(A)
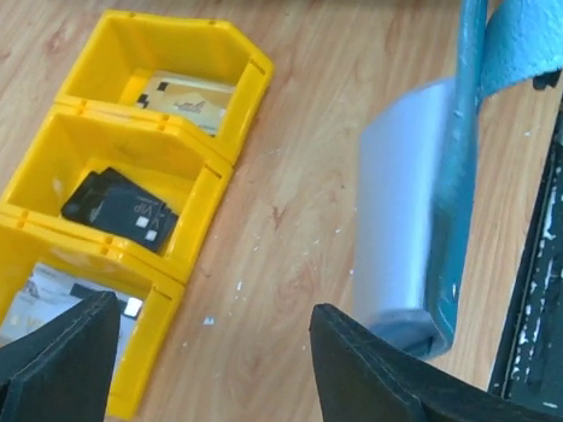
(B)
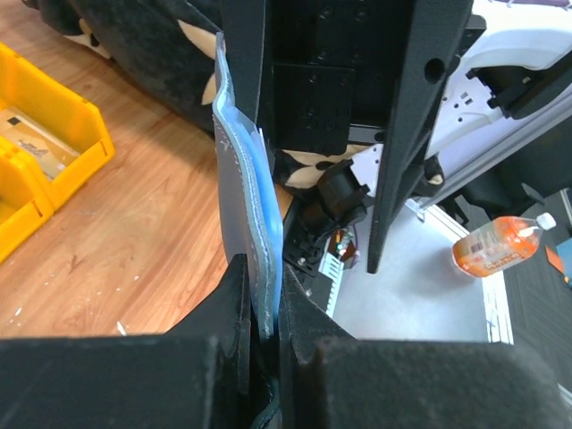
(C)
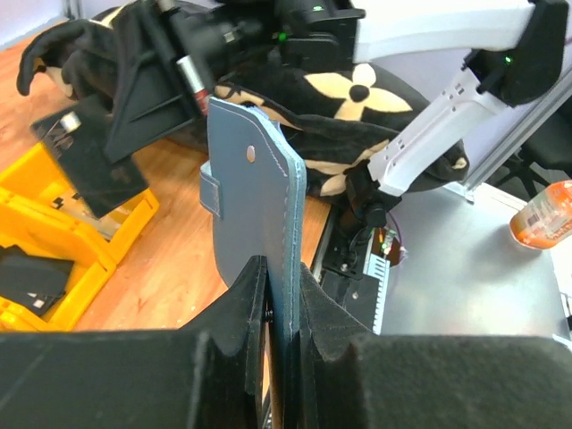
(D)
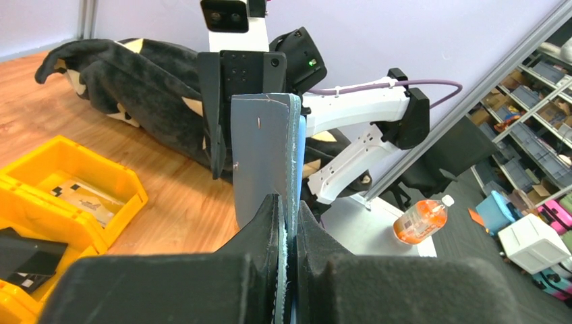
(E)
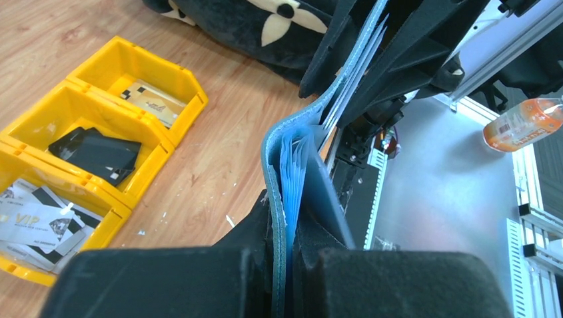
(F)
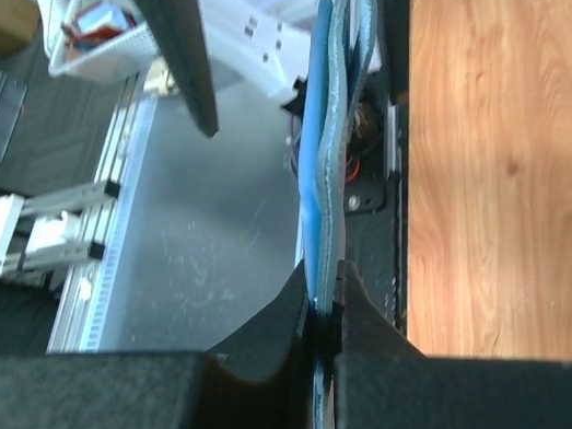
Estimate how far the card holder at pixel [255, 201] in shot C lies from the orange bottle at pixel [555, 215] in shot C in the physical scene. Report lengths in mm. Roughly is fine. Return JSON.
{"result_mm": 839}

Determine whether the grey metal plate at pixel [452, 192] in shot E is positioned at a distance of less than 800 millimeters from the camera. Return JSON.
{"result": true}

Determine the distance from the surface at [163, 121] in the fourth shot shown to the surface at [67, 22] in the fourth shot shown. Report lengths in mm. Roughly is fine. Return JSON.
{"result_mm": 513}

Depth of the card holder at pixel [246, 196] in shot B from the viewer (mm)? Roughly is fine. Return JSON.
{"result_mm": 102}

